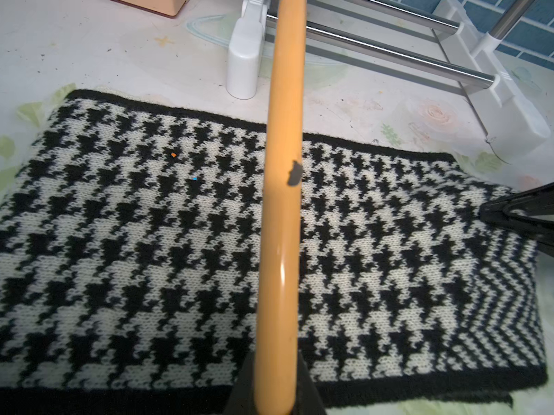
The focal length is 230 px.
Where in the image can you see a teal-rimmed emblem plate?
I can't spot any teal-rimmed emblem plate.
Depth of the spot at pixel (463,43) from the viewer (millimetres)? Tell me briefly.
Estimated at 393 millimetres.
